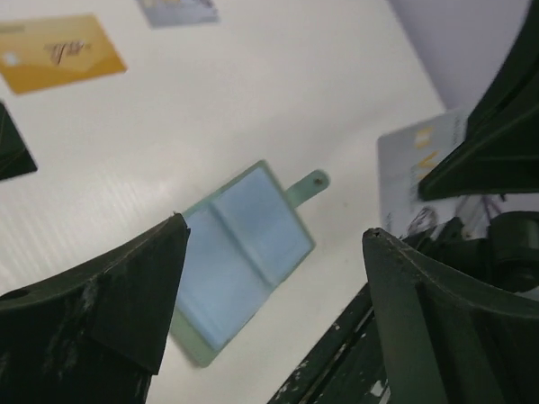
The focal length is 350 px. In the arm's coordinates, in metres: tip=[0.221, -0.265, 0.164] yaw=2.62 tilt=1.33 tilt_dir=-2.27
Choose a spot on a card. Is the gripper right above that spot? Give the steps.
Card: pixel (52, 52)
Spot straight below the gripper: (157, 280)
Error right in the image ≈ -0.103 m
Error up in the image ≈ 0.158 m
Image right, in the arm's axes = (cos(yaw), sin(yaw)) = (cos(2.62), sin(2.62)) = (-0.867, 0.498)
Image up, in the arm's axes = (-sin(yaw), cos(yaw)) = (-0.498, -0.867)
Move = error right × image right + error up × image up = -0.103 × (-0.867, 0.498) + 0.158 × (-0.498, -0.867) = (0.011, -0.188) m
Goal = tip + move = (0.221, -0.265) + (0.011, -0.188) = (0.232, -0.453) m
Length of the move = √(0.011² + (-0.188)²) = 0.188 m
Lined up (within 0.02 m)? 0.188 ≥ 0.02, so no
